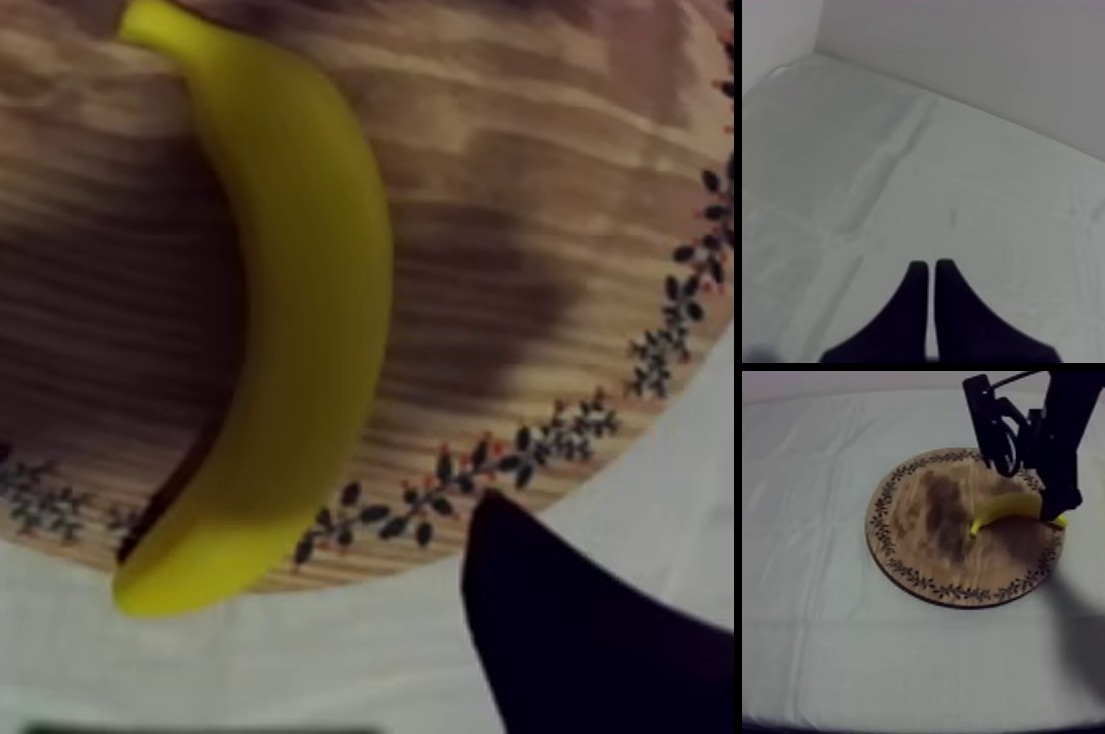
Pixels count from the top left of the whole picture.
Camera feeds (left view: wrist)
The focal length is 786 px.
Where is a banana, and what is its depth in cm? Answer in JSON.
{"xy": [292, 300], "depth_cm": 15.8}
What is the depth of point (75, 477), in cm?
19.7
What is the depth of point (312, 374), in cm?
16.1
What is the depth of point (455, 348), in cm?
20.0
